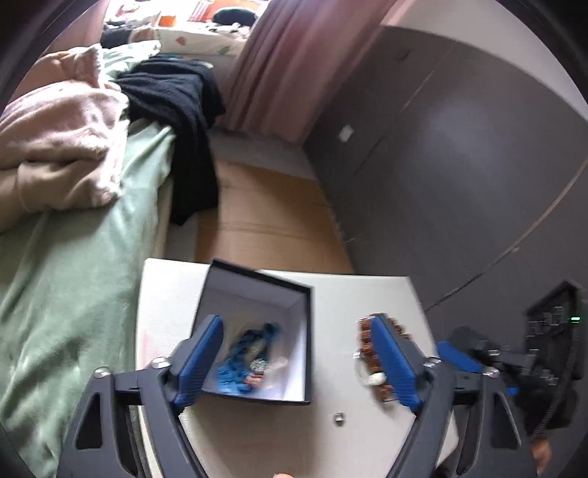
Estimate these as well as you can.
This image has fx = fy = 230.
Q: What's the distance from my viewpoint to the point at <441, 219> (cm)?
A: Close to 64.4cm.
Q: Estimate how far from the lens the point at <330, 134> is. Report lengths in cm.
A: The point at <330, 134> sits about 125.1cm away.
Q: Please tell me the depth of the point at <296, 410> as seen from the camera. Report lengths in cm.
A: Estimated at 19.1cm.
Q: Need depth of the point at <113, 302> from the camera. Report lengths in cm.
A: 16.9cm.
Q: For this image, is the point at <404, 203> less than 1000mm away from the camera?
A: Yes.
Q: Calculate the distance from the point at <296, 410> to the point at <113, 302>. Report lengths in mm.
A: The distance is about 216mm.
